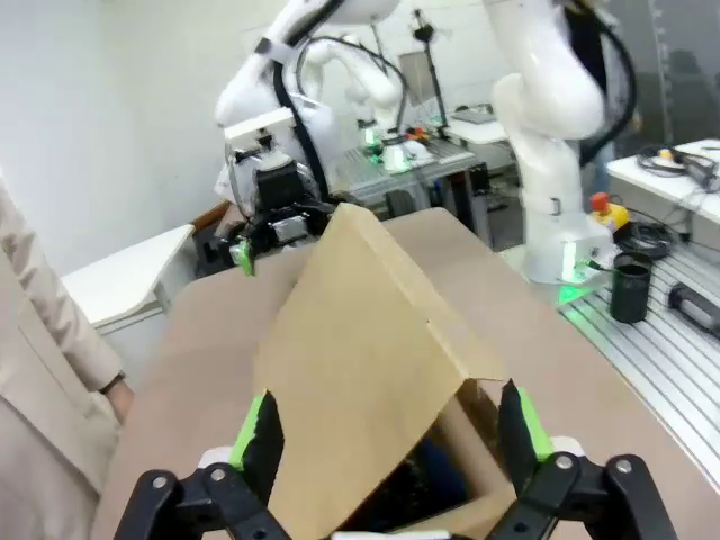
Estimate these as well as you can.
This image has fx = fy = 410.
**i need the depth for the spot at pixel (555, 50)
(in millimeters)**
Looking through the camera, the spot at pixel (555, 50) is about 488 mm away.

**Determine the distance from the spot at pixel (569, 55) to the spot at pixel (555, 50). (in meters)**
The spot at pixel (569, 55) and the spot at pixel (555, 50) are 0.026 m apart.

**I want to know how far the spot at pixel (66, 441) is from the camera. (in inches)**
The camera is separated from the spot at pixel (66, 441) by 14.5 in.

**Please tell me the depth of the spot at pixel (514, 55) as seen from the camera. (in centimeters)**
From the viewpoint of this photo, the spot at pixel (514, 55) is 53.0 cm away.

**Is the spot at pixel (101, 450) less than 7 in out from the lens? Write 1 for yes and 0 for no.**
0

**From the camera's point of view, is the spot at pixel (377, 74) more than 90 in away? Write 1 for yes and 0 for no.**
0

